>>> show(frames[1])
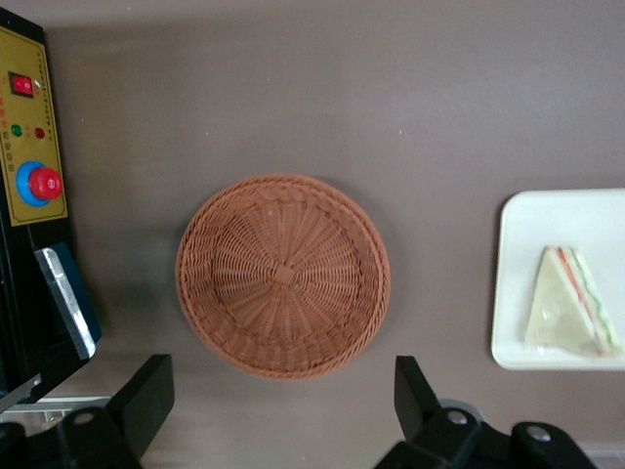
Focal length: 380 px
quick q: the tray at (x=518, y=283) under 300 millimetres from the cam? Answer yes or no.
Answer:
no
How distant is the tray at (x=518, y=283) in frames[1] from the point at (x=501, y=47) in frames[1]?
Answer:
320 millimetres
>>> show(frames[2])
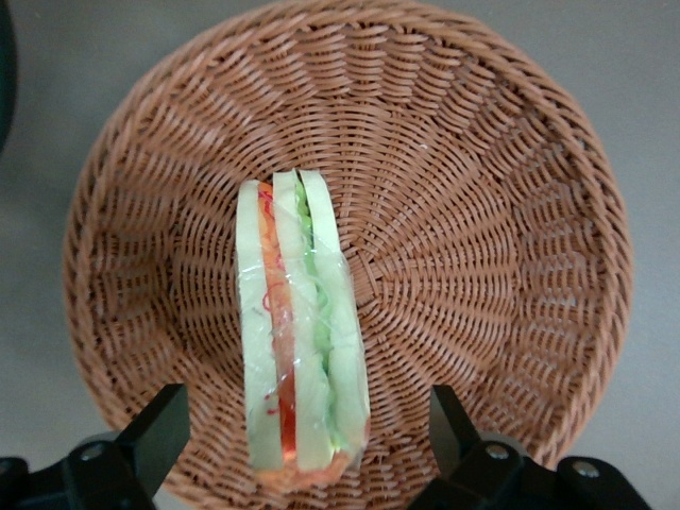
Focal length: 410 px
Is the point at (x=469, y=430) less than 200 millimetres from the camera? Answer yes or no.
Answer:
yes
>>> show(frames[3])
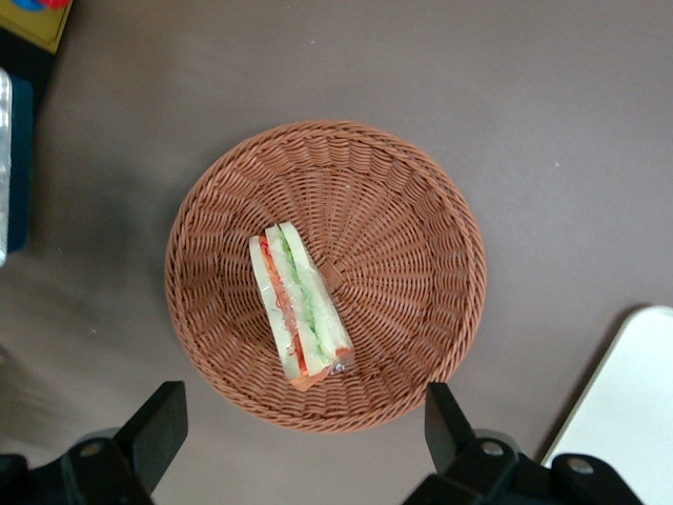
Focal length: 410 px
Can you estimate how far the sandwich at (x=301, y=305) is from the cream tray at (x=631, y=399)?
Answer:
377 millimetres
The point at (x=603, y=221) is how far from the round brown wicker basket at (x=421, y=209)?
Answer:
190 millimetres
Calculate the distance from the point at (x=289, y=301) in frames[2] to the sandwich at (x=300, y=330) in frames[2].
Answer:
16 millimetres
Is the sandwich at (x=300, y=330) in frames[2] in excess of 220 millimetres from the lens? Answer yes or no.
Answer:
no
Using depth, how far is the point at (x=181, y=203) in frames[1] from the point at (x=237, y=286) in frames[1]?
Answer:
147 millimetres
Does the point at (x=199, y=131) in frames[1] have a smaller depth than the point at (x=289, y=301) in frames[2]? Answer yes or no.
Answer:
no
